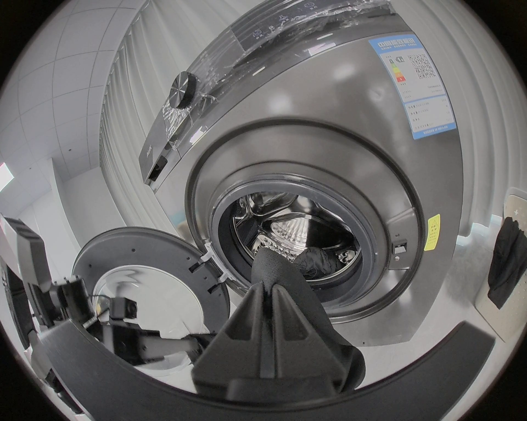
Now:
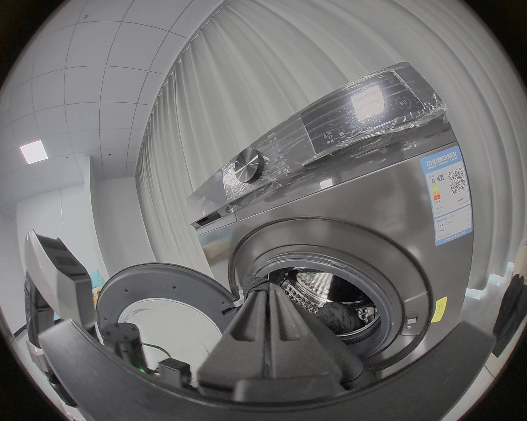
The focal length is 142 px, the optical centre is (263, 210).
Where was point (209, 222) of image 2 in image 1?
[160, 172]
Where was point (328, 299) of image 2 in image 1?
[306, 247]
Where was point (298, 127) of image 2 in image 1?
[227, 37]
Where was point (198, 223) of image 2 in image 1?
[149, 178]
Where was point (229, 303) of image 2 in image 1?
[195, 259]
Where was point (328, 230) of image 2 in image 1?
[274, 137]
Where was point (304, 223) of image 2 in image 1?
[246, 136]
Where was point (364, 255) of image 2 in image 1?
[325, 161]
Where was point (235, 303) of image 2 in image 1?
[202, 258]
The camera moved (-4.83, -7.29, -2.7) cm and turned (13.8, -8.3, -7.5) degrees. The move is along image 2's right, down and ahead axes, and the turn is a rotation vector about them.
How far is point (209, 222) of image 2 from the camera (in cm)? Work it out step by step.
Same point in image 1: (160, 172)
Lens distortion: too large to triangulate
Depth by eye: about 35.6 cm
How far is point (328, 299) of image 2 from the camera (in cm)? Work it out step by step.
Same point in image 1: (306, 247)
Lens distortion: too large to triangulate
Depth by eye: about 52.0 cm
